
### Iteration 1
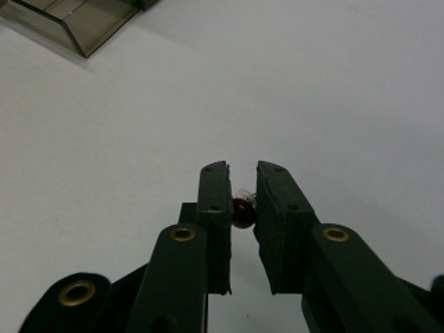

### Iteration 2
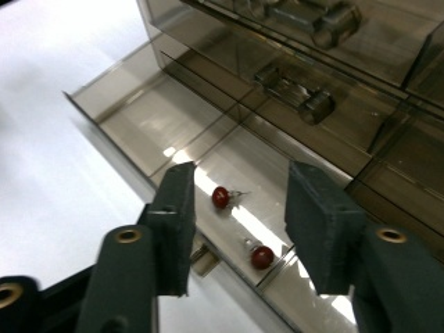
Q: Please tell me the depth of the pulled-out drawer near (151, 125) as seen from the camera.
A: It's about 19.0 cm away.
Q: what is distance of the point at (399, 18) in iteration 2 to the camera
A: Roughly 7.9 cm.
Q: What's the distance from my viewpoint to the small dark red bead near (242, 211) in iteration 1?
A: It's 9.3 cm away.
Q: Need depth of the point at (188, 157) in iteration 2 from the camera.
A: Maybe 17.4 cm.
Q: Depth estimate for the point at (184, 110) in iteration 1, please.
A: Roughly 18.7 cm from the viewpoint.
